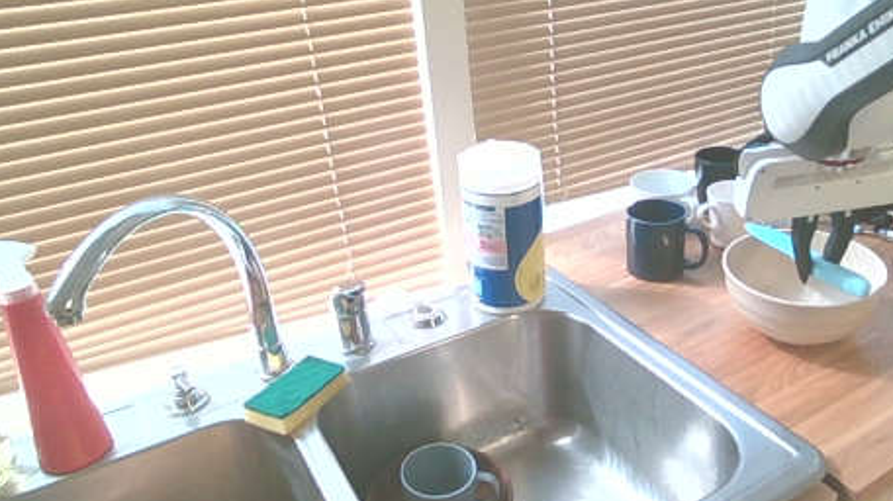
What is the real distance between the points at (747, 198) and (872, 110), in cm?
20.1
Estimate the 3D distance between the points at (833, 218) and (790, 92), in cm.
26.7
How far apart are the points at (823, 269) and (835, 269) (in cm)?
1.7
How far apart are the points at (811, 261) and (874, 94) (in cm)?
33.6
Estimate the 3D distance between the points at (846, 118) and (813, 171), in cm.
20.5
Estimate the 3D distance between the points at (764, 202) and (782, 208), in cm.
2.2
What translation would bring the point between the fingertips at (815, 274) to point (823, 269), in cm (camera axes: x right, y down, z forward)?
0.9, -0.7, 0.0
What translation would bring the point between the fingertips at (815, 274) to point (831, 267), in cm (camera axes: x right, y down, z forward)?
1.1, -1.0, -1.8
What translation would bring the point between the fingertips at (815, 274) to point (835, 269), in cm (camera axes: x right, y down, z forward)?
1.6, -0.8, -1.6
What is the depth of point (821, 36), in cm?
71.1
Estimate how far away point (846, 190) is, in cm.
80.8
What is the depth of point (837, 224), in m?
0.84
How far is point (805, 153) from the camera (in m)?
0.64
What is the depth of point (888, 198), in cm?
81.8
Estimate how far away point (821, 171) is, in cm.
79.6
